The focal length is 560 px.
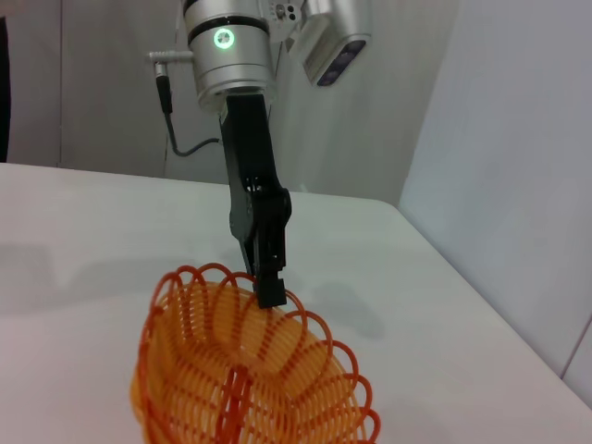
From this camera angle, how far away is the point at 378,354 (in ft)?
1.793

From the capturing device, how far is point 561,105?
1.992 feet

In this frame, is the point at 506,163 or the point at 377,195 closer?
the point at 506,163

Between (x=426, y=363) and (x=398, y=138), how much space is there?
690 mm

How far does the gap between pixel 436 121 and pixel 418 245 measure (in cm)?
19.0

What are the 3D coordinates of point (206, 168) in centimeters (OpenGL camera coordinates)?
(-29.7, 17.0, -173.8)

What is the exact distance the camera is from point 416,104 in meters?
1.098

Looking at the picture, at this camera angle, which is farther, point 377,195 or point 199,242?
point 377,195

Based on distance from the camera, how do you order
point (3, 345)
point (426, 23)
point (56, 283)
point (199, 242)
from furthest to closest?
point (426, 23), point (199, 242), point (56, 283), point (3, 345)

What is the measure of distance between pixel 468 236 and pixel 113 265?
44.9cm

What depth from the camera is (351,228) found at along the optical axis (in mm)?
810

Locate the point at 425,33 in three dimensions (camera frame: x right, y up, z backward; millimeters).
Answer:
(237, 364, -1082)

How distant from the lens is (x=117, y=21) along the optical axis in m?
1.489

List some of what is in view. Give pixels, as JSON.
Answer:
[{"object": "yellow basket", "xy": [245, 370]}]

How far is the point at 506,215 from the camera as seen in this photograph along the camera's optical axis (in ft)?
2.236

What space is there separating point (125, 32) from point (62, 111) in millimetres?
285

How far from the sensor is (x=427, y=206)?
2.780 feet

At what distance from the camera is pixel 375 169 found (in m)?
1.247
